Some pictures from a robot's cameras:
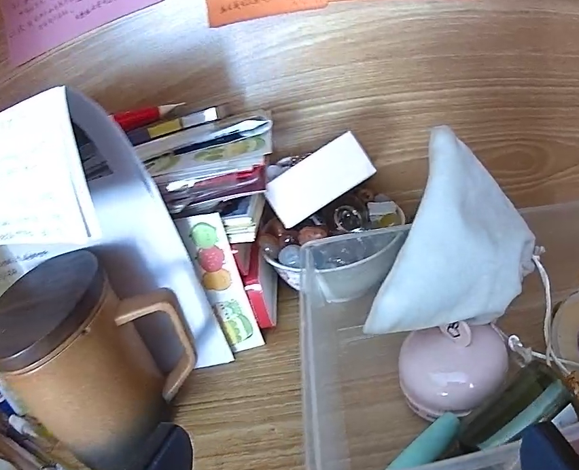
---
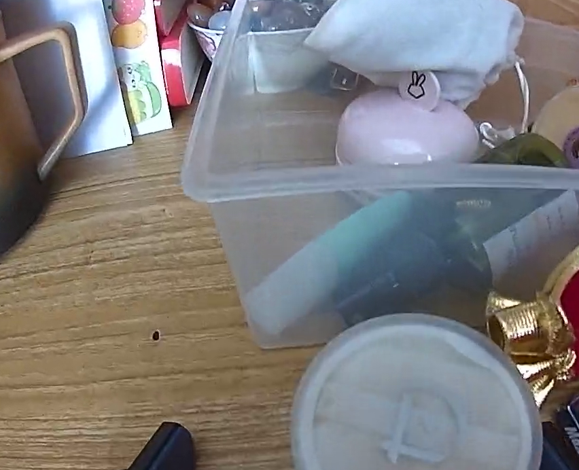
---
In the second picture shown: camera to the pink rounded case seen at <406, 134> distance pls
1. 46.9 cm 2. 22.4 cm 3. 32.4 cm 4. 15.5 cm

4.

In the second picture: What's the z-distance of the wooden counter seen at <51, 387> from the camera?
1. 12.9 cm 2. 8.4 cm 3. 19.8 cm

1.

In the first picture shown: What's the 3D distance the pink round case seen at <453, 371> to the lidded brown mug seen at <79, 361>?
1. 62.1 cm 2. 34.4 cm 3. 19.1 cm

3.

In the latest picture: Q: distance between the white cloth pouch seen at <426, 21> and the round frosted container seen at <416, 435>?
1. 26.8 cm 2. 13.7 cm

2.

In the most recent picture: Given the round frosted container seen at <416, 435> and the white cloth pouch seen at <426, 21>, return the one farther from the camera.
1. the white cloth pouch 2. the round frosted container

1.

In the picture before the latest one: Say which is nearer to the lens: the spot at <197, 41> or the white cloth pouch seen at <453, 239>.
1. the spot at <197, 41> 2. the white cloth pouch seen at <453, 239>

2.

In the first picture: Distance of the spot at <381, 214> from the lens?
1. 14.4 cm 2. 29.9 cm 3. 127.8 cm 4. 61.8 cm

2.

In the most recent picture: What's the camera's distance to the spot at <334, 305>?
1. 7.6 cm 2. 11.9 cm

2.

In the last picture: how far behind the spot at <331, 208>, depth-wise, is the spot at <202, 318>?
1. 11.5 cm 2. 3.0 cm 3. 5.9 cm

3.

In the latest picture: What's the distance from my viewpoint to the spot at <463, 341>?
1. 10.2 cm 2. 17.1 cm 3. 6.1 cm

1.

